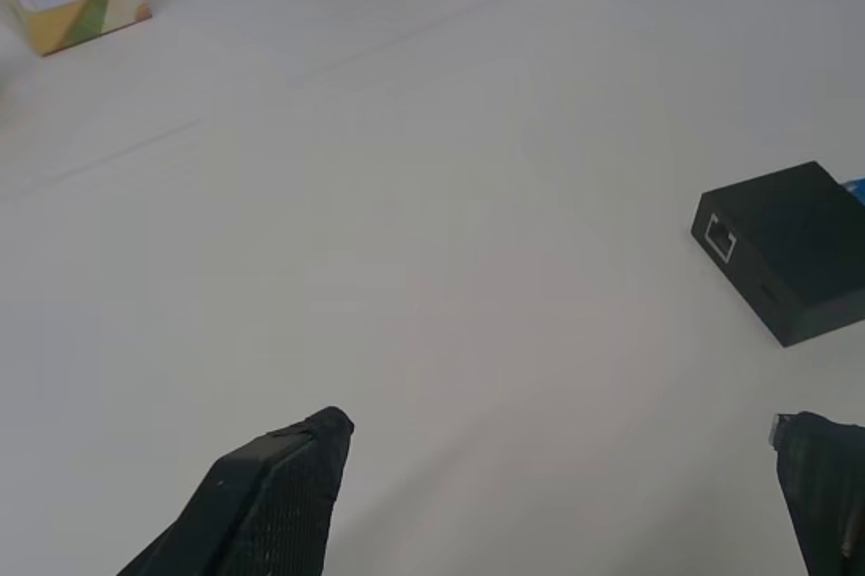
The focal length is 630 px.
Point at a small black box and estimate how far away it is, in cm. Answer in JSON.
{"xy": [810, 257], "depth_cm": 19.2}
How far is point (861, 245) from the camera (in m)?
0.20
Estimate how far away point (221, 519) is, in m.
0.07
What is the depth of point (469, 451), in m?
0.17
